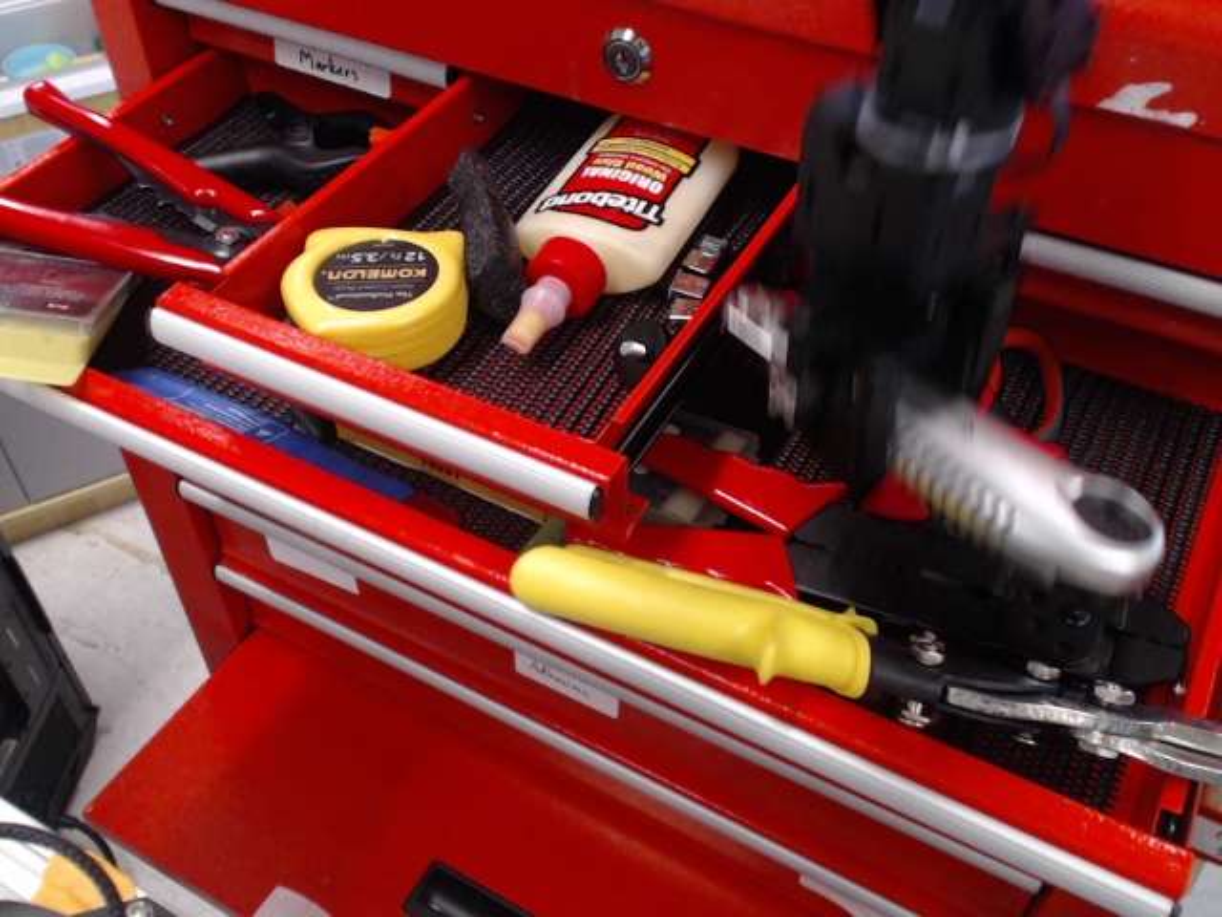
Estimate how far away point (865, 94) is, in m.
0.307
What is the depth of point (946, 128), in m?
0.279
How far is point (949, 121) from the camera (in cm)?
27.7
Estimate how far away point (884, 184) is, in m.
0.297
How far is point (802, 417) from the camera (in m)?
0.315
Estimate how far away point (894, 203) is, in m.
0.298
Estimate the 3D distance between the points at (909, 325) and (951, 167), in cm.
6.3
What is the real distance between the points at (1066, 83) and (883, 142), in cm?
4.7
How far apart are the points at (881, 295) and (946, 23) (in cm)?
7.4
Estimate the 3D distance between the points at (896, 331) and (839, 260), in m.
0.027
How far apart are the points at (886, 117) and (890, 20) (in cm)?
2.4
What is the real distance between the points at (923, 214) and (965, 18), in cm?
4.9
